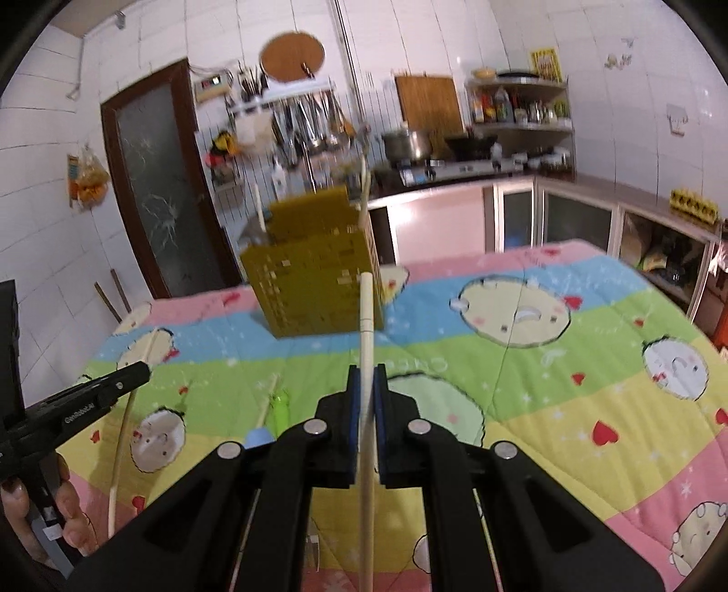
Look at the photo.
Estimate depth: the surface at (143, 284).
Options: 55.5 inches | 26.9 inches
55.5 inches

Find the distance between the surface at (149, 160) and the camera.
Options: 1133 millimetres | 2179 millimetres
1133 millimetres

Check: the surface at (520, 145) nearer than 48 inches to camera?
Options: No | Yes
No

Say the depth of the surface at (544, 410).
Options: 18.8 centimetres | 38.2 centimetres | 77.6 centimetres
18.8 centimetres

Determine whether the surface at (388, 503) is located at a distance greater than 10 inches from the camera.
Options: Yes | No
No

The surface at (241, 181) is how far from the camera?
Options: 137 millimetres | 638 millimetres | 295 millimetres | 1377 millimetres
1377 millimetres

